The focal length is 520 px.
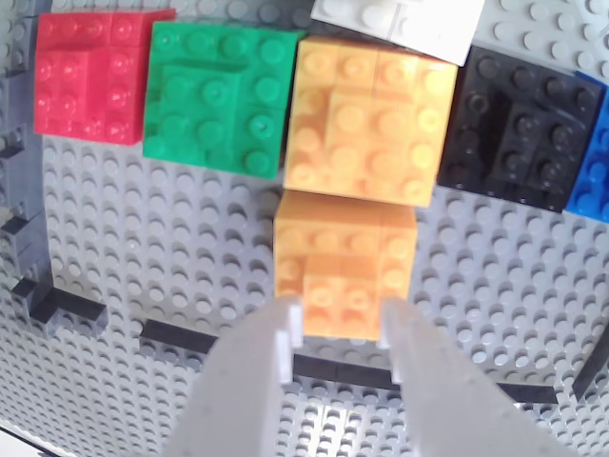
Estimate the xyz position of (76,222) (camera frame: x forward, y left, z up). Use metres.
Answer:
(0.142, 0.075, -0.005)

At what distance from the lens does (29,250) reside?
0.446ft

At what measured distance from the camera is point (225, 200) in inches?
5.27

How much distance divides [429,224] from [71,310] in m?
0.114

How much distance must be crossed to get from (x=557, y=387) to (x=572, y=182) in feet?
0.281

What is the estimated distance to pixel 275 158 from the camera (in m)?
0.106

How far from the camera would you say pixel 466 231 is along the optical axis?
131 mm

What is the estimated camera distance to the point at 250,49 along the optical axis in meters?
0.097

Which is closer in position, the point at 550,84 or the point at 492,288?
the point at 550,84

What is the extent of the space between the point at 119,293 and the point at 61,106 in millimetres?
75

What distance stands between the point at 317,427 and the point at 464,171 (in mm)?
109

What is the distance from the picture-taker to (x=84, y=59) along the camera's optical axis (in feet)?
0.303

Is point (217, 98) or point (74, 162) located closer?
point (217, 98)

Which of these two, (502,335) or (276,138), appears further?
(502,335)

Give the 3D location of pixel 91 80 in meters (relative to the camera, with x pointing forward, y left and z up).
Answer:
(0.096, 0.048, 0.026)

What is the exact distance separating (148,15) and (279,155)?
42 mm

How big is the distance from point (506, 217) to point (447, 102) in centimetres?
4.5

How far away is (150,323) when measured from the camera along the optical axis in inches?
5.97

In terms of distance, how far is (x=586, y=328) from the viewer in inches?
5.47

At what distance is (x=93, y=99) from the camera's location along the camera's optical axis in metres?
0.099

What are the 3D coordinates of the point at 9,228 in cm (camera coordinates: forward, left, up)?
(12.8, 9.3, -0.7)
